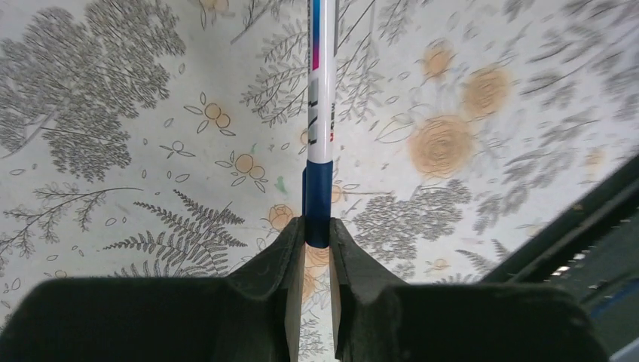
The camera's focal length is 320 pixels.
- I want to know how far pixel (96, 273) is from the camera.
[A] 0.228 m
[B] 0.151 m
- A
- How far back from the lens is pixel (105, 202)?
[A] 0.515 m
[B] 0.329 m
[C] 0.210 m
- C
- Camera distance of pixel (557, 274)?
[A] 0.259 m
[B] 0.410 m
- A
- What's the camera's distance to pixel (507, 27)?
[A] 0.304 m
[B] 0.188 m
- B
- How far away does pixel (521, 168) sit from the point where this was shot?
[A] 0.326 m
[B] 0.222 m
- B
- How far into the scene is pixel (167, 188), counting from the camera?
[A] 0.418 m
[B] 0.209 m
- B
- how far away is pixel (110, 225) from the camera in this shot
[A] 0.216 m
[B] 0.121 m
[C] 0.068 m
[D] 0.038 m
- A
